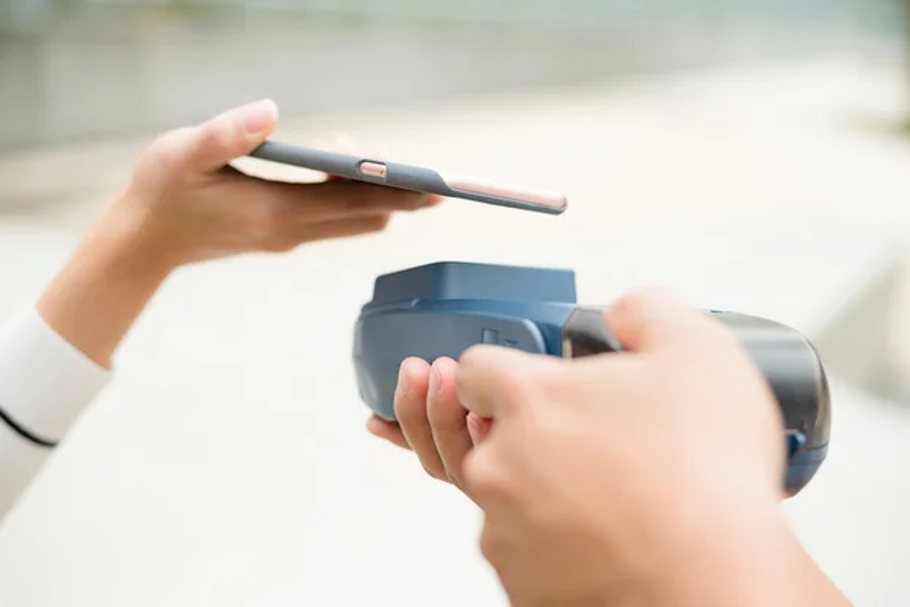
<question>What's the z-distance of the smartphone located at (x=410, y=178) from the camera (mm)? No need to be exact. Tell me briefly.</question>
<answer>Maybe 562 millimetres.</answer>
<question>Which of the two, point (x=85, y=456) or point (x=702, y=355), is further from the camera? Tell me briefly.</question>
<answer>It would be point (x=85, y=456).</answer>
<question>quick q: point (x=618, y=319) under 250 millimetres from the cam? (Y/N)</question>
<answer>N</answer>
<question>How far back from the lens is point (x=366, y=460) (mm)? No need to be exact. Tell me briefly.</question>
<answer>Depth: 807 millimetres.</answer>
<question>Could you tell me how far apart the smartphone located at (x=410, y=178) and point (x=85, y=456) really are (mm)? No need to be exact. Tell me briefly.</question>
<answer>About 364 millimetres.</answer>
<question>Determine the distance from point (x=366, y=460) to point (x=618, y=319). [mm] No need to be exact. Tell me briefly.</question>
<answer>My estimate is 409 millimetres.</answer>
